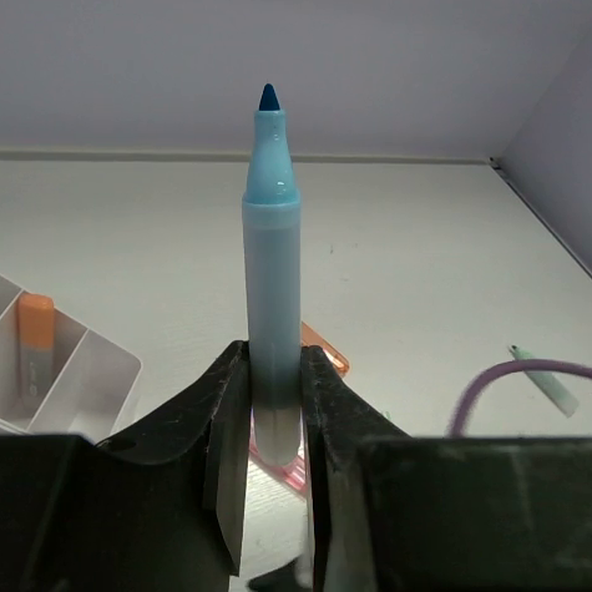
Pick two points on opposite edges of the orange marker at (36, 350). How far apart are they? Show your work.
Physical span ≈ 2.3 cm
Edges: (20, 350), (52, 350)
Span in the image = 52 - 20 = 32 px
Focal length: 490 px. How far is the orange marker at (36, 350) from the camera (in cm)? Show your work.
Distance from the camera = focal length · physical span / span in the image = 490 · 2.3 / 32 = 35.2 cm
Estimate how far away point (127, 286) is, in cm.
52.4
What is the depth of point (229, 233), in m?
0.62
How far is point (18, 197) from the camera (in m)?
0.56
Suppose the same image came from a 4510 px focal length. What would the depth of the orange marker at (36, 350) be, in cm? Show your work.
Distance from the camera = focal length · physical span / span in the image = 4510 · 2.3 / 32 = 324.2 cm
